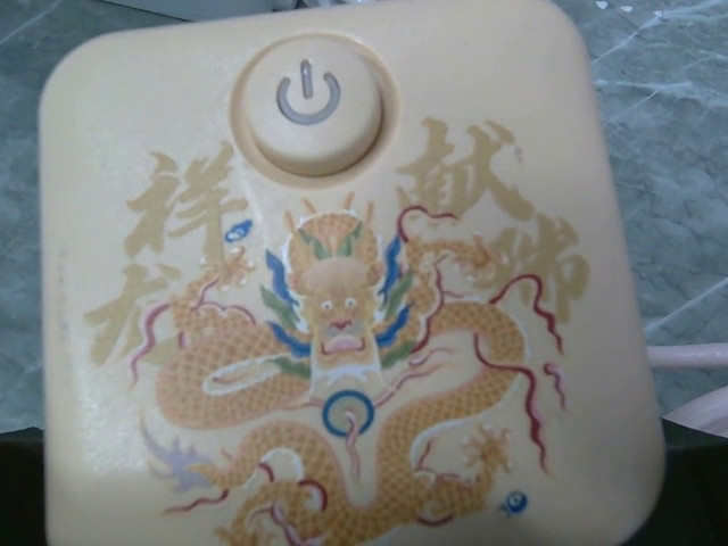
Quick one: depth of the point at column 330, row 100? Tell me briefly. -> Depth: 61 mm.
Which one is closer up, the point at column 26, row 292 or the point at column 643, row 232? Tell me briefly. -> The point at column 643, row 232, it seems.
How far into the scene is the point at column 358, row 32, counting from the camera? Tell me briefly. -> 66 mm from the camera.
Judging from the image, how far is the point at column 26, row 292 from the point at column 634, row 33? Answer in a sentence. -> They're about 280 mm apart.
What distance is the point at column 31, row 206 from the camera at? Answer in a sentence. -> Its depth is about 224 mm.
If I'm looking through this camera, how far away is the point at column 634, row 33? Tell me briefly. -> Looks like 199 mm.
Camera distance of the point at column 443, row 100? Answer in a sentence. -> That's 62 mm.
